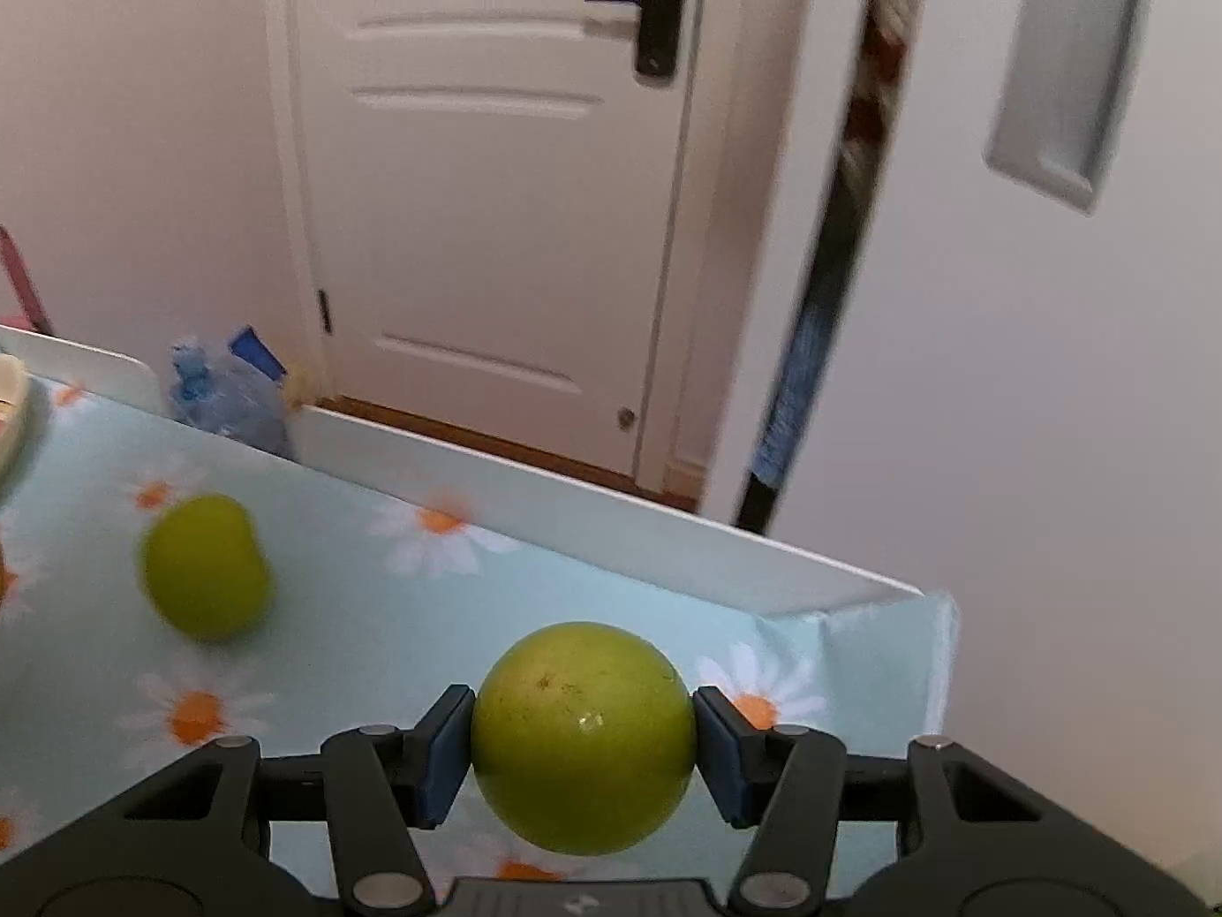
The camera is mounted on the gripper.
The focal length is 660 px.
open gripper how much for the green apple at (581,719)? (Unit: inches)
1.6
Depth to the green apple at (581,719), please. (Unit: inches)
4.4
